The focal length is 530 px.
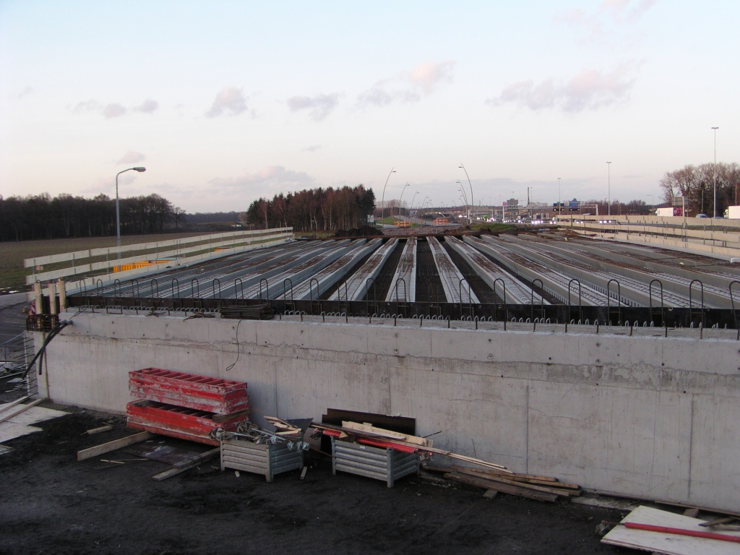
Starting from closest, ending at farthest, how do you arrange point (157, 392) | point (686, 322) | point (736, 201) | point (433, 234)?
point (686, 322) → point (157, 392) → point (433, 234) → point (736, 201)

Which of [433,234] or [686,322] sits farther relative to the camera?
[433,234]

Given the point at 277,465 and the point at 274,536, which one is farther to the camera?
the point at 277,465

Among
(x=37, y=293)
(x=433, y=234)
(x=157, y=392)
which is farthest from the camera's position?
(x=433, y=234)

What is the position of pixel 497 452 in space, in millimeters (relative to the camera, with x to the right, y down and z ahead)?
(2504, 3440, 10359)

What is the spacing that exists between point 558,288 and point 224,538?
1103 cm

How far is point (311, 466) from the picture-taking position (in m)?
11.3

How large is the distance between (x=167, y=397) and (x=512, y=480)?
327 inches

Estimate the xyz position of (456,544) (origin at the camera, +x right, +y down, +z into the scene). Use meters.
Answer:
(1.30, 4.01, 7.92)

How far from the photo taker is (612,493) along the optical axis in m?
9.38

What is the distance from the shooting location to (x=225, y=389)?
39.4 ft

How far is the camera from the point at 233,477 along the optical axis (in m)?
10.8

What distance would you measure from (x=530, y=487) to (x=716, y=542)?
290 cm

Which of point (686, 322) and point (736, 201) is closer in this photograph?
point (686, 322)

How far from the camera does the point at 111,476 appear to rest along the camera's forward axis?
434 inches

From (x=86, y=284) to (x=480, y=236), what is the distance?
35381mm

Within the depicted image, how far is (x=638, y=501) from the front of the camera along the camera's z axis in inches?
360

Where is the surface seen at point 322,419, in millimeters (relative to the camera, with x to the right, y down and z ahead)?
(-1069, 3208, 11922)

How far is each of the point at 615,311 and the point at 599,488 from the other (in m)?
3.58

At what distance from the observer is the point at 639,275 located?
17359mm

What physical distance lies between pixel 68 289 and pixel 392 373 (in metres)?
14.2

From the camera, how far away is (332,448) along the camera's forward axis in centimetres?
1062

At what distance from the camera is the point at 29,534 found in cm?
880
